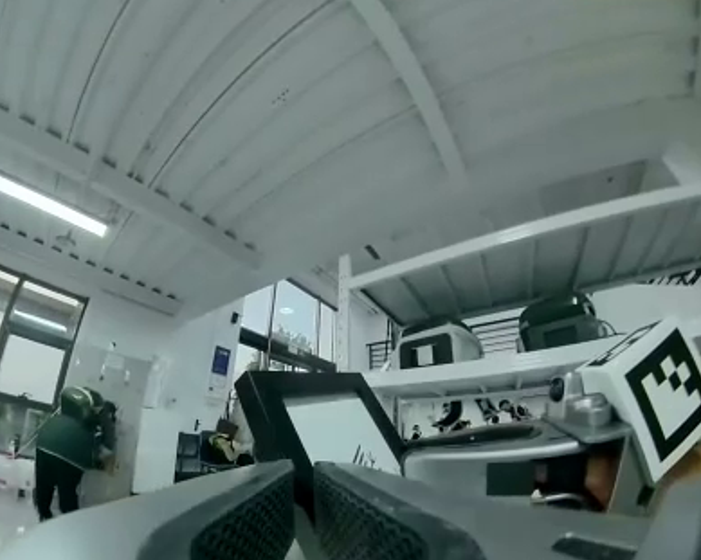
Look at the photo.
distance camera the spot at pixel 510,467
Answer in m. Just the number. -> 0.118
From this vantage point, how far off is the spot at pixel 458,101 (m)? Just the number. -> 1.559
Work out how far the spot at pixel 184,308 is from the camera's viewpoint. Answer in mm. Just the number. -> 3581
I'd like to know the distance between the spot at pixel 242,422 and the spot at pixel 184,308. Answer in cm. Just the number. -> 216.6
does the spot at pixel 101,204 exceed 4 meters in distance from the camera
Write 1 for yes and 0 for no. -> 0
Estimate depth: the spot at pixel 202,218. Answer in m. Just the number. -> 2.294
